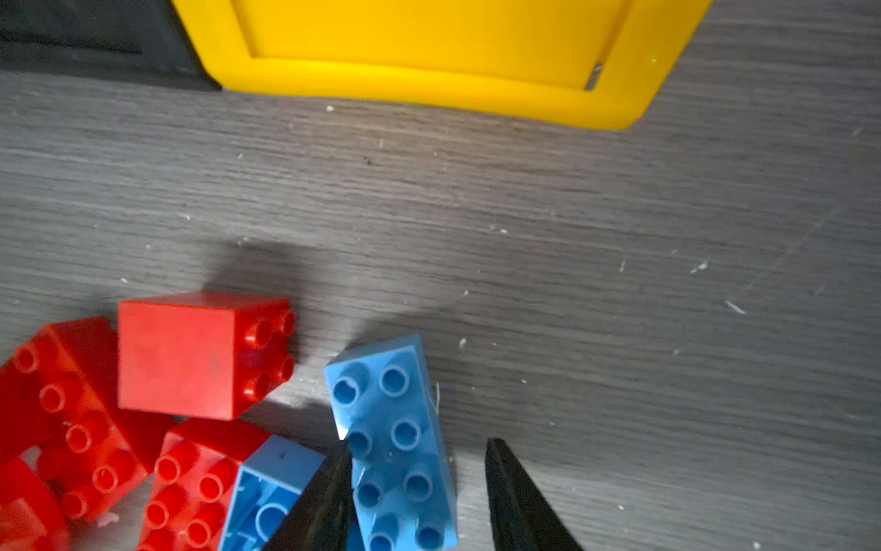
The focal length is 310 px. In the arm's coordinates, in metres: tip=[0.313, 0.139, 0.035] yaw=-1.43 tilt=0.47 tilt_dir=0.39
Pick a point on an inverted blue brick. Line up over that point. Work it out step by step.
Inverted blue brick: pixel (266, 496)
Going straight down, the gripper lands at: (429, 449)
Error right in the image ≈ -0.058 m
Error up in the image ≈ -0.021 m
Image right, in the arm's axes = (cos(yaw), sin(yaw)) = (cos(-1.43), sin(-1.43)) = (0.140, -0.990)
Image up, in the arm's axes = (-sin(yaw), cos(yaw)) = (0.990, 0.140)
Move = error right × image right + error up × image up = -0.058 × (0.140, -0.990) + (-0.021) × (0.990, 0.140) = (-0.029, 0.054) m
Target = tip + move = (0.313, 0.139) + (-0.029, 0.054) = (0.284, 0.193) m
Length of the move = √((-0.029)² + 0.054²) = 0.061 m
Lined up before moving (within 0.02 m)? 0.061 ≥ 0.02, so no
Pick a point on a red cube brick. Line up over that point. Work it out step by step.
Red cube brick: pixel (176, 355)
Going straight down, the gripper lands at: (429, 449)
Error right in the image ≈ -0.076 m
Error up in the image ≈ 0.028 m
Image right, in the arm's axes = (cos(yaw), sin(yaw)) = (cos(-1.43), sin(-1.43)) = (0.140, -0.990)
Image up, in the arm's axes = (-sin(yaw), cos(yaw)) = (0.990, 0.140)
Move = error right × image right + error up × image up = -0.076 × (0.140, -0.990) + 0.028 × (0.990, 0.140) = (0.017, 0.079) m
Target = tip + move = (0.313, 0.139) + (0.017, 0.079) = (0.330, 0.218) m
Length of the move = √(0.017² + 0.079²) = 0.081 m
Lined up before moving (within 0.02 m)? 0.081 ≥ 0.02, so no
